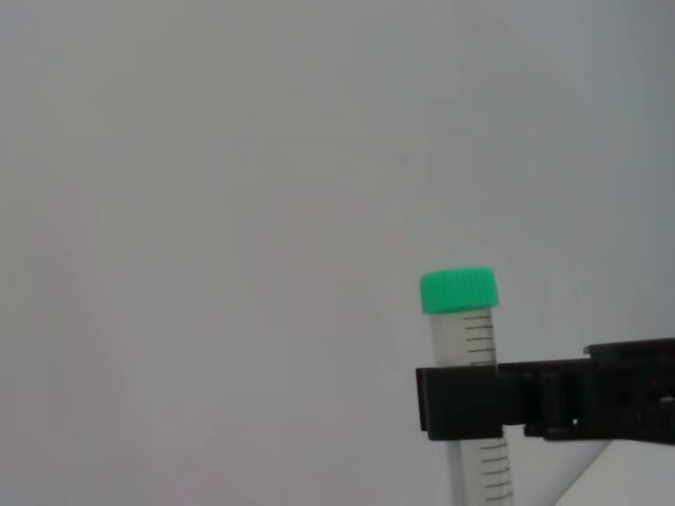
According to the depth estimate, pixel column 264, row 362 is 42.6 centimeters from the camera.
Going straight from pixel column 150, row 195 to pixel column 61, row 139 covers 5.7 centimeters.
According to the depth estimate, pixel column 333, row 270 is 46.2 centimeters from the camera.
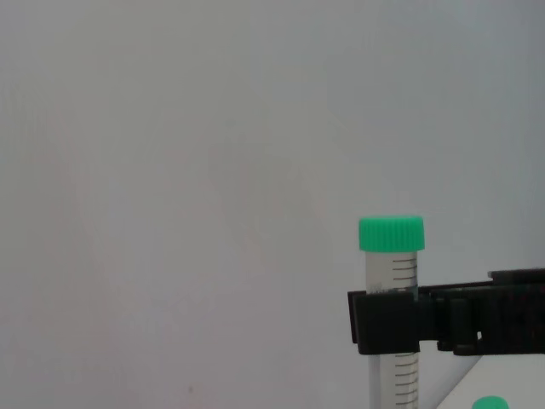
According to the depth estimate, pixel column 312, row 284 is 47.0 centimeters from the camera.
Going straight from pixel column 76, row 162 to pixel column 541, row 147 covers 61.1 centimeters.
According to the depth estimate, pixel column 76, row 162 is 35.3 centimeters from the camera.
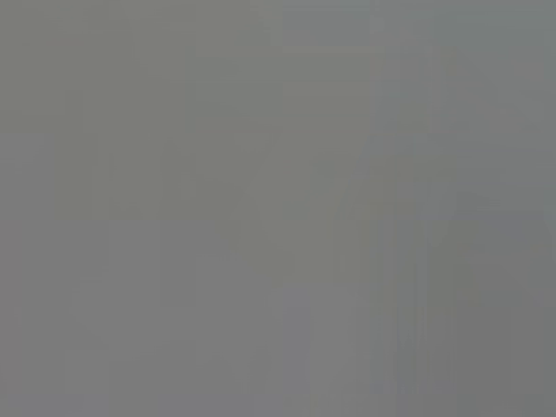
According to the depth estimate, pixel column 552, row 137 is 35.1 centimeters from the camera.
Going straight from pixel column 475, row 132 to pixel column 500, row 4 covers 5.2 centimeters.
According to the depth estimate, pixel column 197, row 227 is 32.3 centimeters from the camera.
